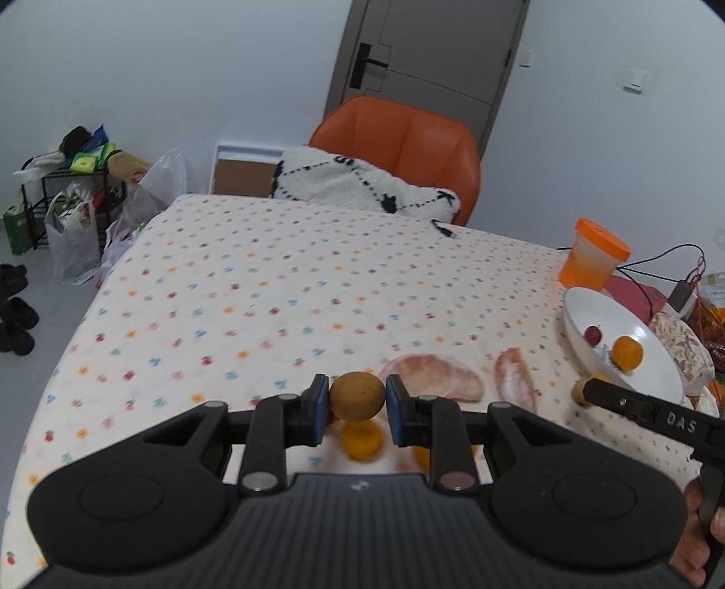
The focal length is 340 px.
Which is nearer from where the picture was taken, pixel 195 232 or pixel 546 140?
pixel 195 232

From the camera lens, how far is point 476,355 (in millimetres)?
274

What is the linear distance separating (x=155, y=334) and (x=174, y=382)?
1.82 inches

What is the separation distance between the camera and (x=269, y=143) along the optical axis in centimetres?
142.5

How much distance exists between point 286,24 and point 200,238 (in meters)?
1.386

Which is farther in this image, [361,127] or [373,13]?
[373,13]

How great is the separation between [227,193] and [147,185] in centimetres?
38.4

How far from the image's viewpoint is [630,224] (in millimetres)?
810

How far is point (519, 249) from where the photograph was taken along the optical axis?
51.8 centimetres

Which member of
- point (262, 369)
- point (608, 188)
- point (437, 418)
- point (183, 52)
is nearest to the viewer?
point (437, 418)

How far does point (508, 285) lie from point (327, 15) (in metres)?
1.458

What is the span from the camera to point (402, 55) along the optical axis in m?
1.244

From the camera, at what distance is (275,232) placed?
36.3cm

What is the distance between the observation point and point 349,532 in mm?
46

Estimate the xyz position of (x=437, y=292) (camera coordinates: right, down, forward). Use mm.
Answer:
(80, -11, 340)

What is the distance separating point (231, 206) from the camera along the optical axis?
397 millimetres

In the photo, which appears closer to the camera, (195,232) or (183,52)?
(195,232)

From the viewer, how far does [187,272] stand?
0.892 feet

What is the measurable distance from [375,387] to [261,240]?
25.3 centimetres

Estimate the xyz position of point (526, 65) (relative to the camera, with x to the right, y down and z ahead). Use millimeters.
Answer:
(817, -1166, 1199)

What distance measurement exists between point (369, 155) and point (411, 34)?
36.19 inches

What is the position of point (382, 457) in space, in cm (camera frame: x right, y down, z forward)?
(1.3, 9.0, 18.2)

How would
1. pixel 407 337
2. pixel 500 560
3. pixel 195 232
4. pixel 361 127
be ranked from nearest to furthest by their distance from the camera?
pixel 500 560 < pixel 407 337 < pixel 195 232 < pixel 361 127
